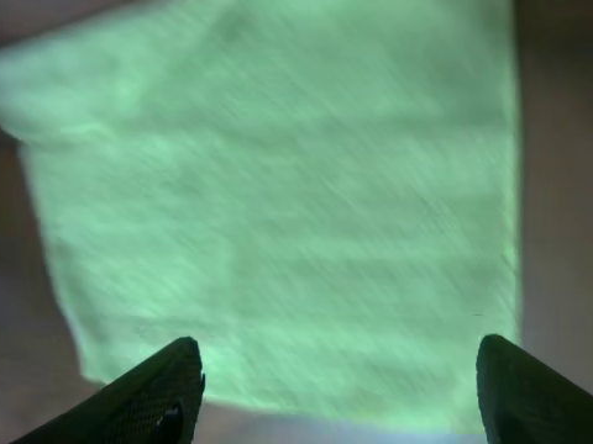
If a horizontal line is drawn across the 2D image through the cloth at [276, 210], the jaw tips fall below it.
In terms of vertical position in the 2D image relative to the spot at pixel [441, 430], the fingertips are further up.
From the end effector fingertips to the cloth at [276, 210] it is 13.7 cm.
